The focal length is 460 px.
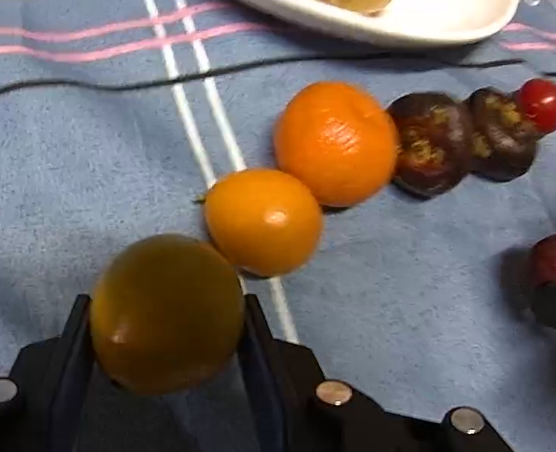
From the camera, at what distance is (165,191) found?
6.35 inches

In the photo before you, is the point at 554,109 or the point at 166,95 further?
the point at 554,109

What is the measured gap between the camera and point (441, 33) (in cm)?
18.0

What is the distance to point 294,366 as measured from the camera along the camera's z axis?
93 millimetres

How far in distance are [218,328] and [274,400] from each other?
2.4cm

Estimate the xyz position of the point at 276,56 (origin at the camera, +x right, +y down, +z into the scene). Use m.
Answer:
(0.001, -0.074, 0.191)

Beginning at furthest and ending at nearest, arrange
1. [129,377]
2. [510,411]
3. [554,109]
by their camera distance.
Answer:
1. [554,109]
2. [510,411]
3. [129,377]

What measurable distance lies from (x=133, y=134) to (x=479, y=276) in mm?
157

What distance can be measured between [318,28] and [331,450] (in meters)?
0.163

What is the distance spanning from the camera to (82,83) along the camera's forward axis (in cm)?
16.4

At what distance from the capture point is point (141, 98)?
17.1cm

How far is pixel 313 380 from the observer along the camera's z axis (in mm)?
90

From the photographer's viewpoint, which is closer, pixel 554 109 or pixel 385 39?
pixel 385 39

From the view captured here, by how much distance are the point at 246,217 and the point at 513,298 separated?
0.441 feet

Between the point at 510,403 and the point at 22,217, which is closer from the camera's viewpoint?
the point at 22,217

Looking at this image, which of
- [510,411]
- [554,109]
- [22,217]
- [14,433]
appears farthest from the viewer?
[554,109]

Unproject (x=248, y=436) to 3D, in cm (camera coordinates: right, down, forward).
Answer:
(-0.7, 7.0, 14.1)

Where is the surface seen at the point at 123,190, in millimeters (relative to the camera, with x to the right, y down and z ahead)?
(-55, -13, 156)

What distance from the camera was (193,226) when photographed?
160mm

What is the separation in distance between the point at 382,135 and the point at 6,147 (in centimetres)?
13.8

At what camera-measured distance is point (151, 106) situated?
17.1cm

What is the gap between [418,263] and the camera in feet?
0.597

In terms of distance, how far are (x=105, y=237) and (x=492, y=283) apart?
16.3 cm
